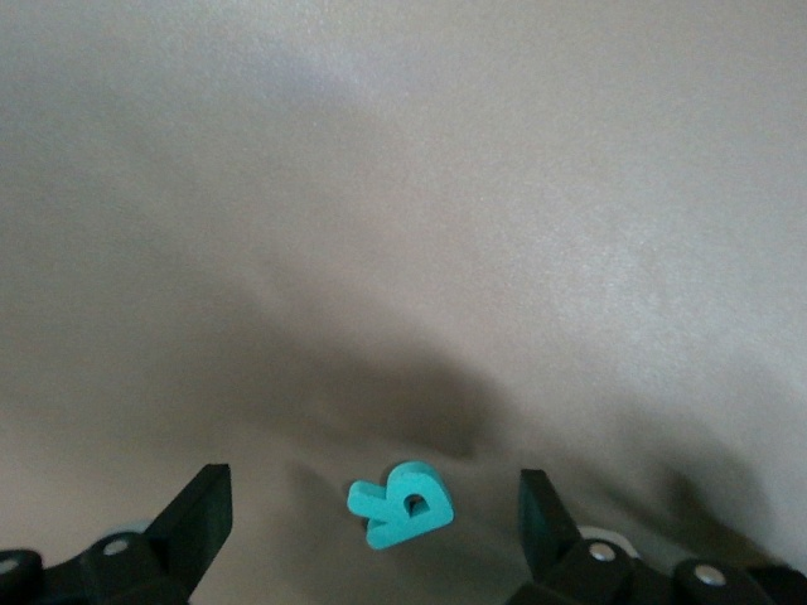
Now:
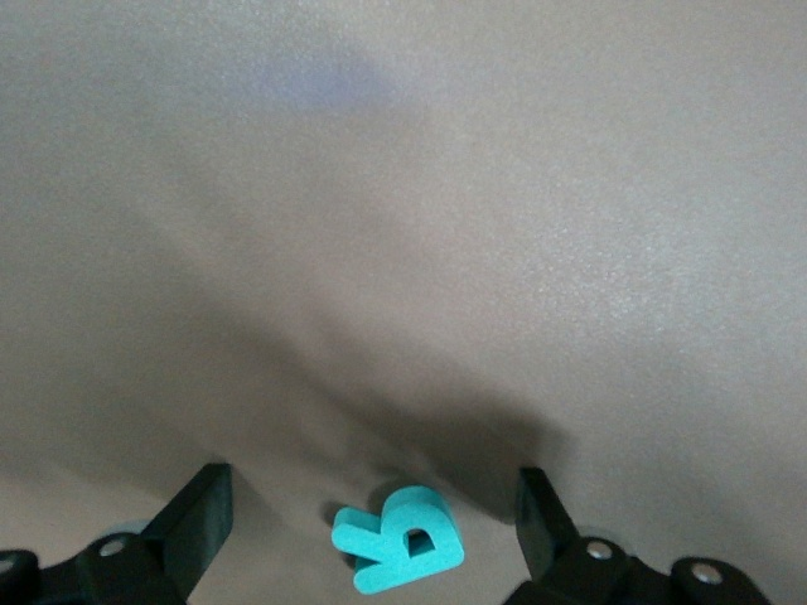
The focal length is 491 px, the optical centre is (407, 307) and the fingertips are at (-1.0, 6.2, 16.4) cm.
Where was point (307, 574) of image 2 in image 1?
[326, 531]
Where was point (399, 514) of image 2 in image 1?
[400, 483]
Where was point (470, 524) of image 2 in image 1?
[460, 489]
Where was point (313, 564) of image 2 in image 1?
[332, 525]
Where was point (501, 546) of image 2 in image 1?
[485, 507]
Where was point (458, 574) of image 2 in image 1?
[451, 531]
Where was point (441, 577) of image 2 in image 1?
[438, 535]
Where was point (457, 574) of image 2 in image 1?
[450, 531]
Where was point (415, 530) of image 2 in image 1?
[413, 495]
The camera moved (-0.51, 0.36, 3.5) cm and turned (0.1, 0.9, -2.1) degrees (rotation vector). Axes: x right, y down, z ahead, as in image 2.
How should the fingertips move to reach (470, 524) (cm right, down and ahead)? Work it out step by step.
Match in image 1: (460, 489)
Lens distortion: small
Without the rotation = (460, 489) rotated by (-0.1, -0.9, 2.1) degrees = (446, 491)
Shift in y = 491 - 524 = -33 px
Pixels from centre = 491 - 307 = 184 px
Depth = (focal length * move down - pixels from centre * move ahead) / shift = (491 * 0.36 - 184 * 3.5) / (-33) = (176.76 - 644) / (-33) = -467.24 / (-33) = 14.2 cm
Right of the camera = (x - centre x) * depth / focal length = (470 - 407) * 14.2 / 491 = 1.8 cm
Down from the camera = (y - centre y) * depth / focal length = (524 - 307) * 14.2 / 491 = 6.3 cm
Offset = (right, down, depth) - fingertips = (1.8, 6.3, 14.2) - (-1.0, 6.2, 16.4) = (2.8, 0.1, -2.2) cm
Between the fingers? maybe
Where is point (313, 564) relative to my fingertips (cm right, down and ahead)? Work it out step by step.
Match in image 1: (332, 525)
Lens distortion: small
Without the rotation = (332, 525) rotated by (-0.1, -0.9, 2.1) degrees = (316, 524)
Shift in y = 524 - 564 = -40 px
Pixels from centre = 524 - 307 = 217 px
Depth = (focal length * move down - pixels from centre * move ahead) / shift = (491 * 0.36 - 217 * 3.5) / (-40) = (176.76 - 759.5) / (-40) = -582.74 / (-40) = 14.6 cm
Right of the camera = (x - centre x) * depth / focal length = (313 - 407) * 14.6 / 491 = -2.8 cm
Down from the camera = (y - centre y) * depth / focal length = (564 - 307) * 14.6 / 491 = 7.6 cm
Offset = (right, down, depth) - fingertips = (-2.8, 7.6, 14.6) - (-1.0, 6.2, 16.4) = (-1.8, 1.4, -1.8) cm
Between the fingers? maybe
